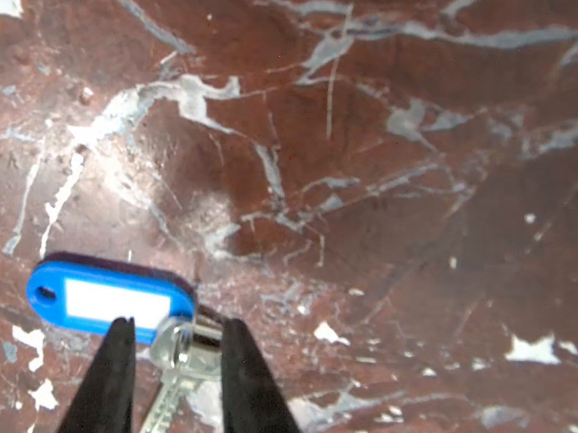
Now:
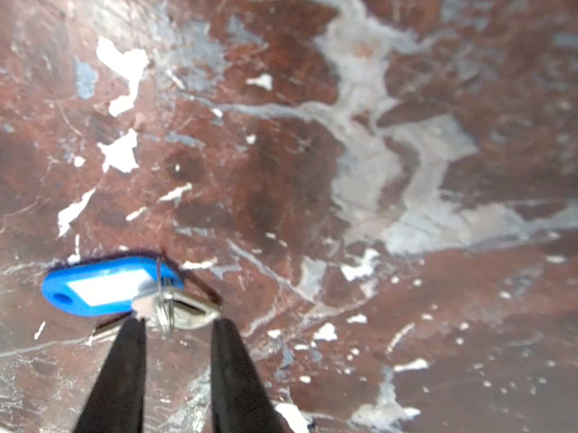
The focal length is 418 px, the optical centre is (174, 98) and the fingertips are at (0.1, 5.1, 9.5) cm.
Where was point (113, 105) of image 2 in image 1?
[31, 365]
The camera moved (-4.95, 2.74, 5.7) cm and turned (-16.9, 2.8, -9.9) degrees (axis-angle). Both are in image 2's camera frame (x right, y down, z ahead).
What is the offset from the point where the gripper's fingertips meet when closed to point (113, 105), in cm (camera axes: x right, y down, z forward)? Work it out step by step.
In image 1: (31, 365)
Lens distortion: small
Without the rotation = (31, 365) rotated by (16.9, -2.8, 9.9) degrees = (-3, 193)
Shift in x = -3 - 113 = -116 px
Pixels from centre = -3 - 174 = -177 px
Depth = (focal length * move right - pixels from centre * move ahead) / shift = (418 * (-4.95) - (-177) * 5.7) / (-116) = (-2069.1 - (-1008.9)) / (-116) = -1060.2 / (-116) = 9.1 cm
Right of the camera = (x - centre x) * depth / focal length = (113 - 174) * 9.1 / 418 = -1.3 cm
Down from the camera = (y - centre y) * depth / focal length = (105 - 98) * 9.1 / 418 = 0.2 cm
From the fingertips = (right, down, depth) - fingertips = (-1.3, 0.2, 9.1) - (0.1, 5.1, 9.5) = (-1.4, -4.9, -0.4) cm
Between the fingers? no
